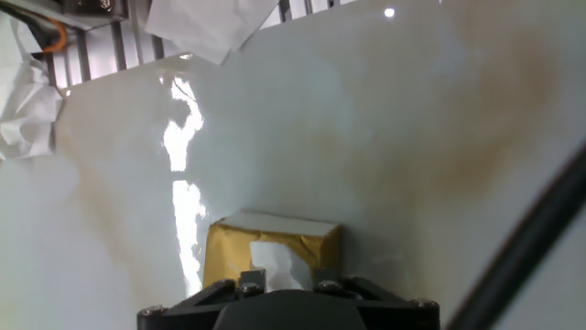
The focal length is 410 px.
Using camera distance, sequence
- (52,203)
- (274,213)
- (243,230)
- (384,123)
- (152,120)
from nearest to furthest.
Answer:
1. (243,230)
2. (384,123)
3. (274,213)
4. (152,120)
5. (52,203)

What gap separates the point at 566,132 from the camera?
0.29 metres

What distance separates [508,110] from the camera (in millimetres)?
295

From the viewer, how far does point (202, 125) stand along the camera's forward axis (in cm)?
35.9

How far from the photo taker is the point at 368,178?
1.055 ft

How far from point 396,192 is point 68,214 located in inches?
12.00

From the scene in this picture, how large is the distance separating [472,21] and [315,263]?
206mm

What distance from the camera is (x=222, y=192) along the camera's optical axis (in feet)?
1.16

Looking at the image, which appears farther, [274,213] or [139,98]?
[139,98]

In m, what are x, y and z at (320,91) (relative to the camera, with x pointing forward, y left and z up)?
(0.331, -0.019, 0.056)

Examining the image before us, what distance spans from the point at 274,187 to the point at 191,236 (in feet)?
0.29

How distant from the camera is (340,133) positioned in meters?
0.33

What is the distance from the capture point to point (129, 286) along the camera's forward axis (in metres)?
0.38

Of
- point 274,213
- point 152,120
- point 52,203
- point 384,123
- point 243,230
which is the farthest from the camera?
point 52,203

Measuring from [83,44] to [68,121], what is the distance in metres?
0.07

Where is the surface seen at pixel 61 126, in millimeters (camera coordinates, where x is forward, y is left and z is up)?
(398, 224, 33)

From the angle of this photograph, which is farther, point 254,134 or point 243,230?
point 254,134

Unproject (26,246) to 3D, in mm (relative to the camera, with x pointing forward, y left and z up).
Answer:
(409, 265, -84)

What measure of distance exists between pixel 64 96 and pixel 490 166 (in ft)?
1.25

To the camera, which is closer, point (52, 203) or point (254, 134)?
point (254, 134)

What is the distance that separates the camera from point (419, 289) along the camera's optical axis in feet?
1.02

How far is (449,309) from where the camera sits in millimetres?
307
